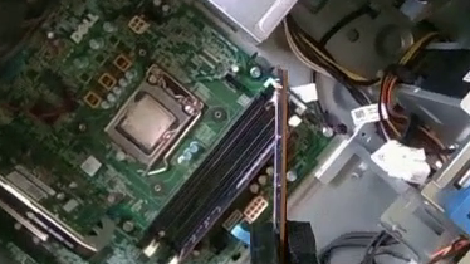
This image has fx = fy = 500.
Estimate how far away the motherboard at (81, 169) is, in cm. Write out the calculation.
Actual span ≈ 24.2 cm
Endpoints: (11, 252), (209, 19)
Span in pixels = sqrt((209 - 11)^2 + (252 - 19)^2) = 306 px
Distance from the camera = focal length * actual span / span in pixels = 500 * 24.2 / 306 = 39.5 cm
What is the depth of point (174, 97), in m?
0.380
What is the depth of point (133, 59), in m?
0.381
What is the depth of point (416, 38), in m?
0.387
